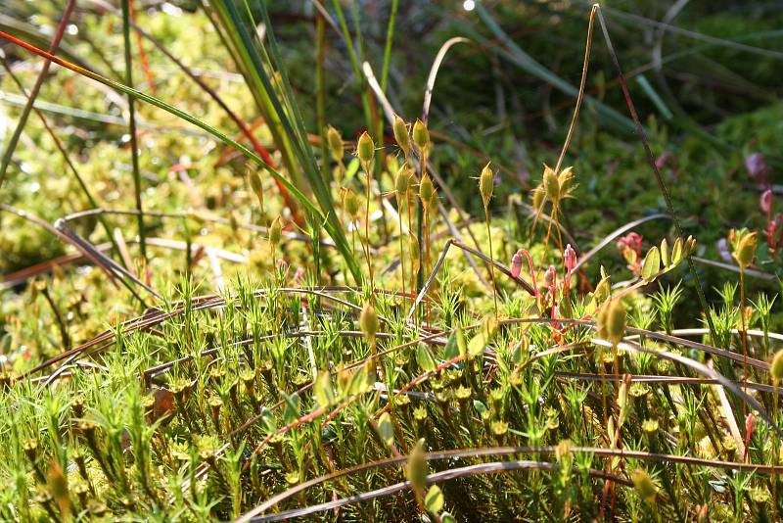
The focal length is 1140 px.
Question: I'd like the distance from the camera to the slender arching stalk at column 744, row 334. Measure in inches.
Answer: In camera coordinates, the slender arching stalk at column 744, row 334 has a depth of 7in.

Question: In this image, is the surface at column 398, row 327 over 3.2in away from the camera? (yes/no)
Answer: Yes

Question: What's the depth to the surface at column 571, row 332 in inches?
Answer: The estimated depth of the surface at column 571, row 332 from the camera is 8in.

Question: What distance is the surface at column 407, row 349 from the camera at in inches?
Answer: The surface at column 407, row 349 is at a depth of 8in.

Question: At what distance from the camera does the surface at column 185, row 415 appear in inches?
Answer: The surface at column 185, row 415 appears at a camera distance of 8in.

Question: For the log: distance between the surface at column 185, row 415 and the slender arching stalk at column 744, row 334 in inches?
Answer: The 3D distance between the surface at column 185, row 415 and the slender arching stalk at column 744, row 334 comes to 4in.

